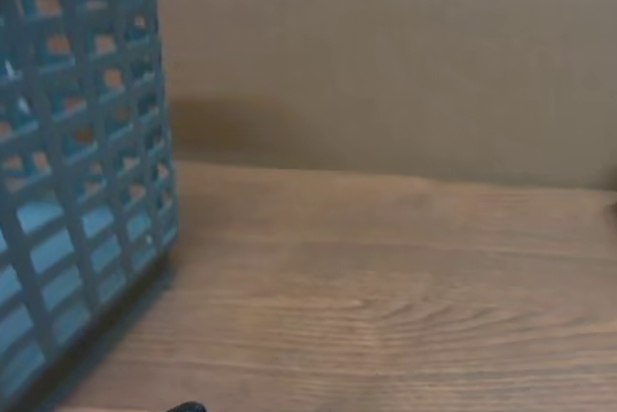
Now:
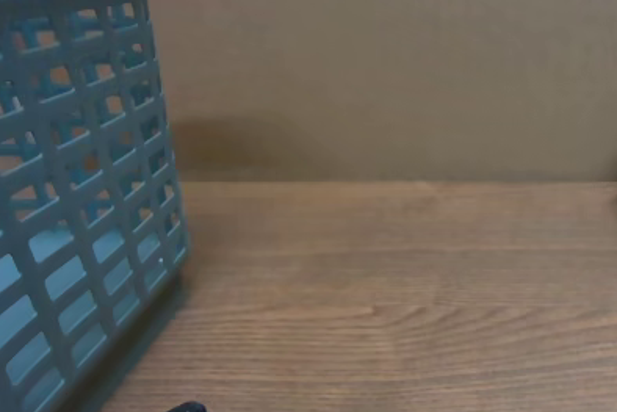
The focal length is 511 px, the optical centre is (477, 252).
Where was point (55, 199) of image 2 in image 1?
[46, 170]
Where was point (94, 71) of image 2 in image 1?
[93, 42]
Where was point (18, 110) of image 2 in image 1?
[14, 76]
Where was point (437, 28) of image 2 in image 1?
[443, 26]
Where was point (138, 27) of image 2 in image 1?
[143, 0]
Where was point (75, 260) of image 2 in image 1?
[64, 233]
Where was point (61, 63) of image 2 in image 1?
[63, 32]
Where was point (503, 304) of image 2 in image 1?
[492, 306]
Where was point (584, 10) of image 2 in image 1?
[591, 18]
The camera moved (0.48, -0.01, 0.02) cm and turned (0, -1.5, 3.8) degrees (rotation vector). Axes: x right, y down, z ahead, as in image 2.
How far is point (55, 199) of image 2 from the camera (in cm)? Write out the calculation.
In image 1: (46, 170)
Lens distortion: too large to triangulate
Depth by eye ≈ 25.4 cm
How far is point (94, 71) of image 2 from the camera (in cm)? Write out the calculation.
In image 1: (93, 42)
Lens distortion: small
With the camera's turn undone = (93, 42) rotated by (0, 1.5, -3.8) degrees = (101, 71)
Parallax in x = 101 - 94 = 7 px, too small to triangulate
Depth by eye ≈ 27.8 cm
